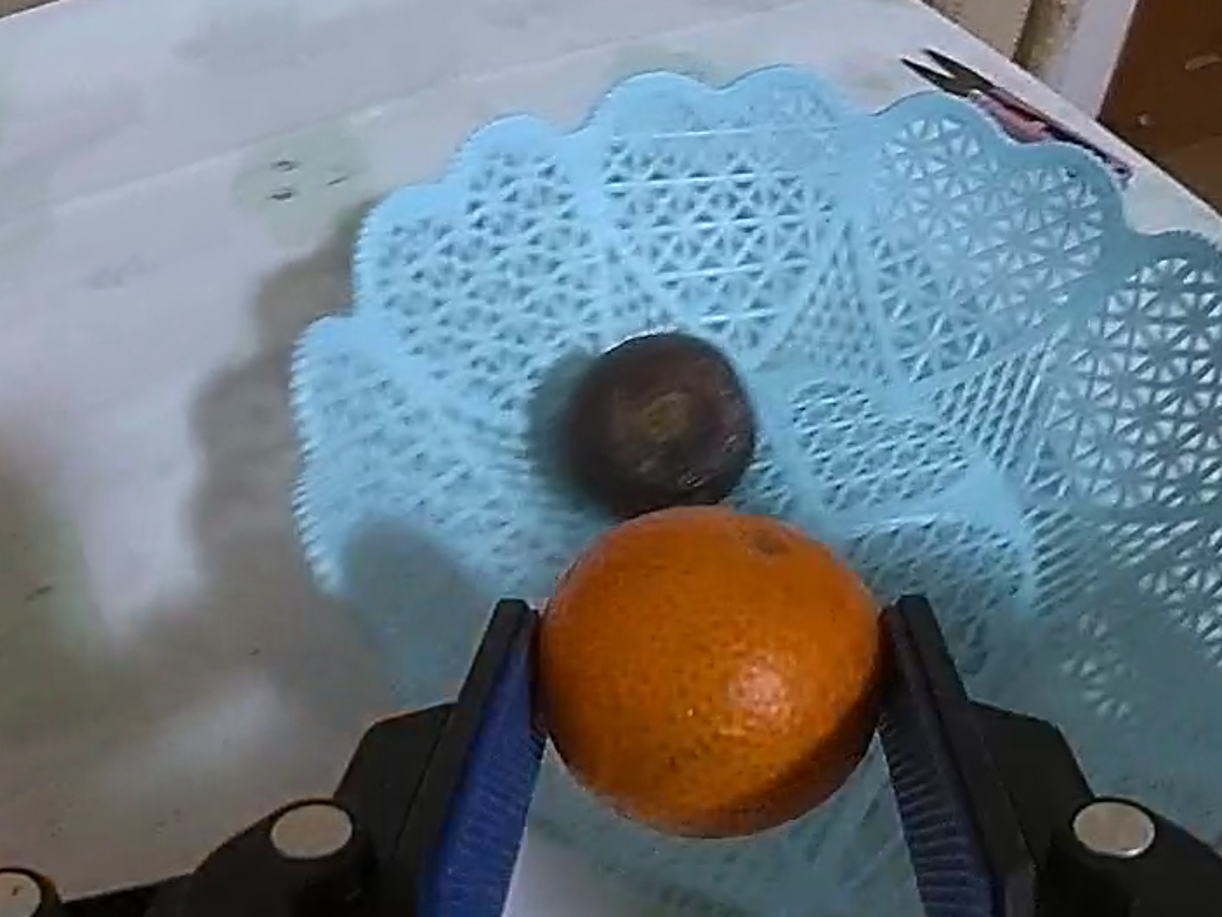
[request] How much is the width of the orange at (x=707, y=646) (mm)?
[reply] 34 millimeters, roughly.
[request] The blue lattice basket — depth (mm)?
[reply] It's about 263 millimeters away.
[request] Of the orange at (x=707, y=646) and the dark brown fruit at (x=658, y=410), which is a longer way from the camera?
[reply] Probably the dark brown fruit.
